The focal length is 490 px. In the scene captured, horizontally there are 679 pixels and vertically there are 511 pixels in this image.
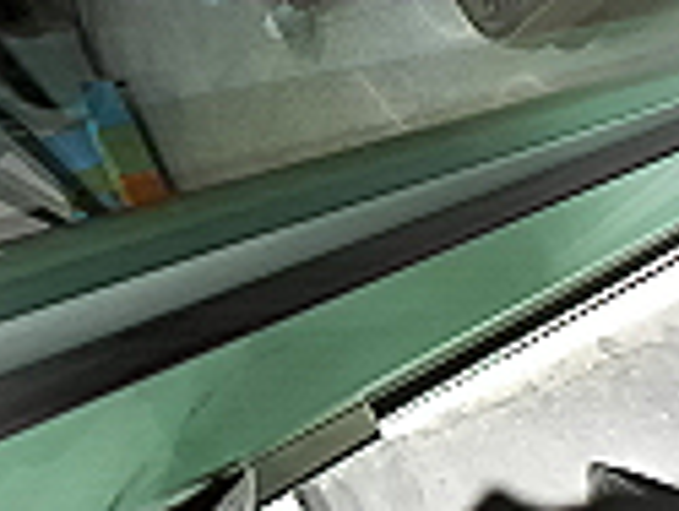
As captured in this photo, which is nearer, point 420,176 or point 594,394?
point 420,176

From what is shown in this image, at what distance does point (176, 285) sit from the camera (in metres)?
0.136

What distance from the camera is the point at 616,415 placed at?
905 mm

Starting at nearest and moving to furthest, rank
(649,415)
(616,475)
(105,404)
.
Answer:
(616,475) < (105,404) < (649,415)

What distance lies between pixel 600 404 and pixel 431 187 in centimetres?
97.5

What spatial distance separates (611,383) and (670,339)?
0.140m

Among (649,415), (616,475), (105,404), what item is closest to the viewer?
(616,475)

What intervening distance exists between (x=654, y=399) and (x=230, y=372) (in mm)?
957

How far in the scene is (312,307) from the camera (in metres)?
0.140

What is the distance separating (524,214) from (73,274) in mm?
125

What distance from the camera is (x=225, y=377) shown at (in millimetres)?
143

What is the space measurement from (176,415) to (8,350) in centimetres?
4.5

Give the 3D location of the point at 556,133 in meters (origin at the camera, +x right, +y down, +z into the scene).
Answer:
(0.068, -0.039, 0.152)

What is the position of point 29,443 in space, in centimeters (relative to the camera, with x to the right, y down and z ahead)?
(-7.3, 4.5, 11.9)

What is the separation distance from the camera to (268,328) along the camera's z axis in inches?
5.43

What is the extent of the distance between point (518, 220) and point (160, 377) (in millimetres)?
108

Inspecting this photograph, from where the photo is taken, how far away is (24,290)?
126 mm

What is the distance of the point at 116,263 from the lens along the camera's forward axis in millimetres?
133

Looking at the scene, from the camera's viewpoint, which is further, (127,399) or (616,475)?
(127,399)

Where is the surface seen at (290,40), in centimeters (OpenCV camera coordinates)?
(-1.7, -7.4, 16.9)

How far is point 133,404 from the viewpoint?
12.9cm

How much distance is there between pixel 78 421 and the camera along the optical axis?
123 mm

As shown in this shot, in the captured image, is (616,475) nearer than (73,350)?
Yes
